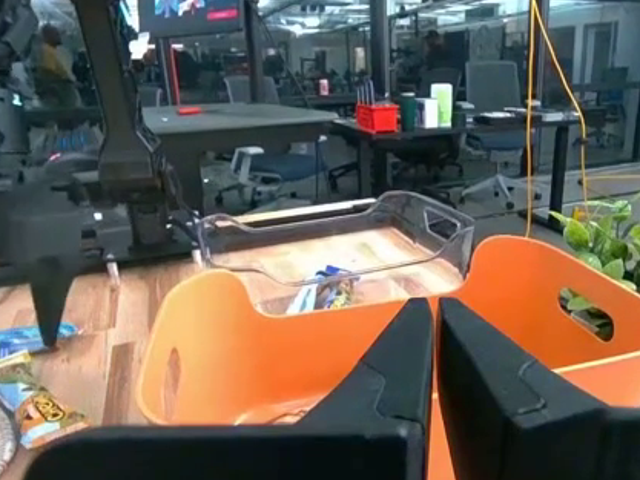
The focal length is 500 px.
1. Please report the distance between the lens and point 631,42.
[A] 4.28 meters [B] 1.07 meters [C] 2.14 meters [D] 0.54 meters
A
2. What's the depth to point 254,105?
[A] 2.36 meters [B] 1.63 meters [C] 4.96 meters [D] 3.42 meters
B
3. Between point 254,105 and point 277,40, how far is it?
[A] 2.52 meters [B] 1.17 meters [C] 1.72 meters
A
